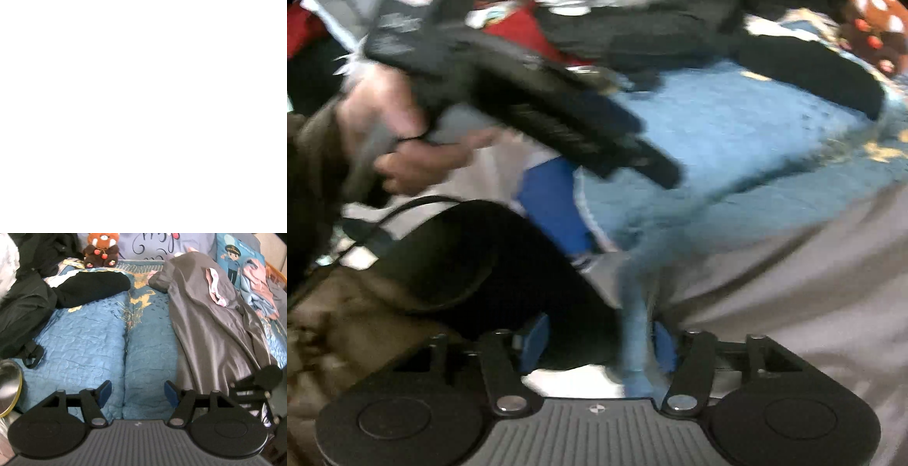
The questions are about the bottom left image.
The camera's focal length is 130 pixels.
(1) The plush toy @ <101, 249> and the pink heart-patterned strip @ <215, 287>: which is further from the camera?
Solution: The plush toy
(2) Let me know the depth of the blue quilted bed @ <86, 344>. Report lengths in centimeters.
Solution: 28.0 cm
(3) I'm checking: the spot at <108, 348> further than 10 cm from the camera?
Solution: Yes
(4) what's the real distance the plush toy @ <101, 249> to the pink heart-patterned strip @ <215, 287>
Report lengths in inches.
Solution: 19.7 in
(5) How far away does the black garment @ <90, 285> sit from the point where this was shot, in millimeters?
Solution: 371 mm
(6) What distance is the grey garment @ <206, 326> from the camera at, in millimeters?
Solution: 316 mm
